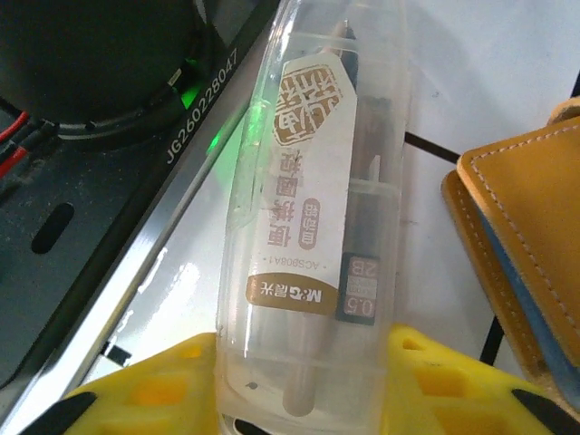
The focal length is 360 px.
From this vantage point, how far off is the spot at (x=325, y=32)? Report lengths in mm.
106 mm
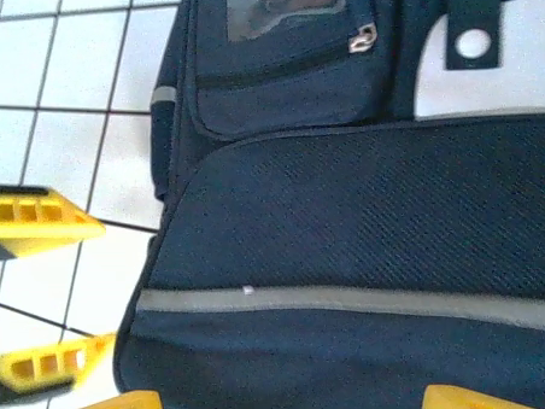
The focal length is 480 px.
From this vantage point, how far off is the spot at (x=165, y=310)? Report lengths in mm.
210 mm
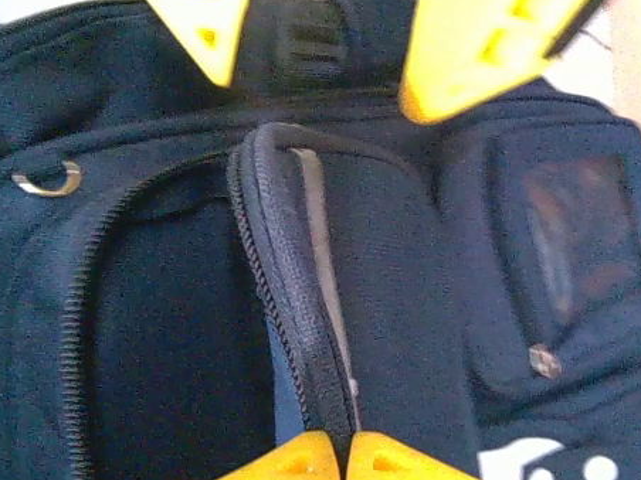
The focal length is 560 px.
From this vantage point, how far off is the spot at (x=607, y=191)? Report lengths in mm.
295 mm
